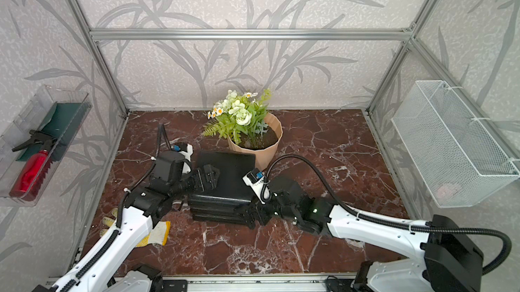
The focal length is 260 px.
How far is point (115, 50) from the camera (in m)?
1.03
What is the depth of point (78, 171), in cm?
93.5
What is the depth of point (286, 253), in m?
0.82
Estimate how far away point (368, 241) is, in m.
0.52
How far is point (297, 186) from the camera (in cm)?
60.8
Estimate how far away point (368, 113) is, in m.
1.26
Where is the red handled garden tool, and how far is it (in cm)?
(28, 183), 56.5 cm
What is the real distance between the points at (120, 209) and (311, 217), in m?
0.41
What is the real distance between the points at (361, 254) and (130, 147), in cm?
94.5
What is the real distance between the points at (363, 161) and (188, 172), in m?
0.75
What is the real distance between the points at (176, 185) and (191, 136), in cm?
49.7
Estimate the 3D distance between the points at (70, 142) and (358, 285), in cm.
84.4
